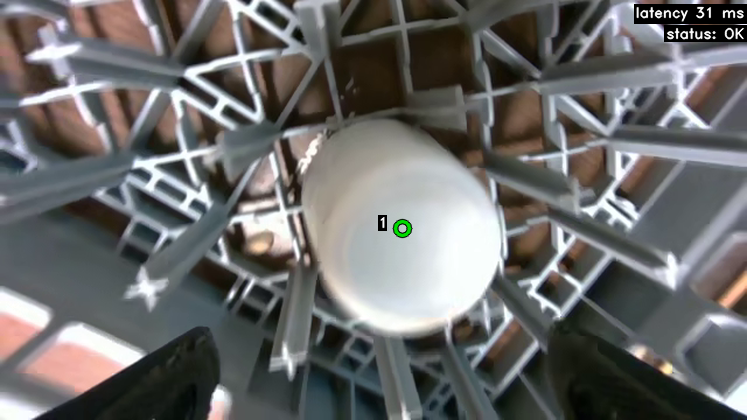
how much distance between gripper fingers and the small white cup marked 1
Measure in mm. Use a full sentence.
The small white cup marked 1 lies roughly 34 mm from the fingertips.
